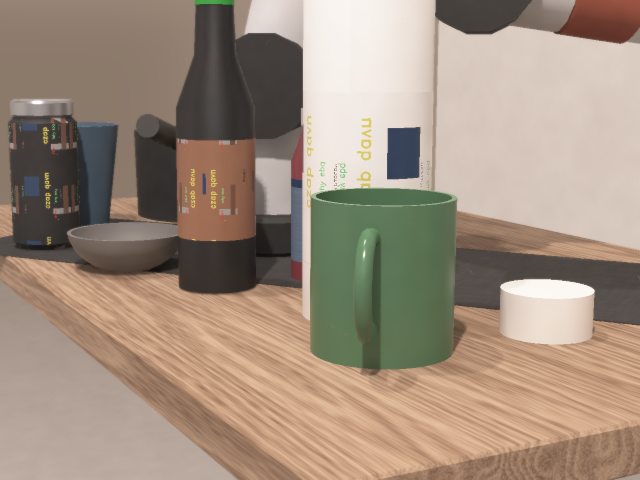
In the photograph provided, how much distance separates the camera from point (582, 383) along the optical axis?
0.594m

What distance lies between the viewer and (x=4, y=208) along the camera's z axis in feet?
4.141

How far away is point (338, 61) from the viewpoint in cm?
68.5

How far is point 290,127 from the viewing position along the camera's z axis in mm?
943

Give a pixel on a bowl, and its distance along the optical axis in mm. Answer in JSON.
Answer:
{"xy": [125, 250], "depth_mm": 860}

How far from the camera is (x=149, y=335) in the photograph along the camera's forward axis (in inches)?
27.19

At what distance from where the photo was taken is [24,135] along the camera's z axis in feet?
3.160

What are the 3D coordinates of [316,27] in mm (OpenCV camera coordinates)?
(-2, -137, 694)

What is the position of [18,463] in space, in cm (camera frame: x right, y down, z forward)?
(-74.8, 55.4, 266.4)

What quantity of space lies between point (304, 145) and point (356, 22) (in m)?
0.093

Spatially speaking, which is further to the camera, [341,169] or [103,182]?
[103,182]

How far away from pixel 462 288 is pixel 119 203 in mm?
602

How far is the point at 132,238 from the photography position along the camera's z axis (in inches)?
37.29

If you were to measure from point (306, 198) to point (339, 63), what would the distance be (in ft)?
0.313

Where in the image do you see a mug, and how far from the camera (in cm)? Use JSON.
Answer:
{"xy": [398, 278], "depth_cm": 61.0}

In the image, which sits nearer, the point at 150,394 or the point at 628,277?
the point at 150,394

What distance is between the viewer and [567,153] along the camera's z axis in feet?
4.391

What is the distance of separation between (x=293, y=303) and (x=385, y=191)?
138 millimetres

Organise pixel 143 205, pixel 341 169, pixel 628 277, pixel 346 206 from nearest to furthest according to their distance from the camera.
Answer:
1. pixel 346 206
2. pixel 341 169
3. pixel 628 277
4. pixel 143 205
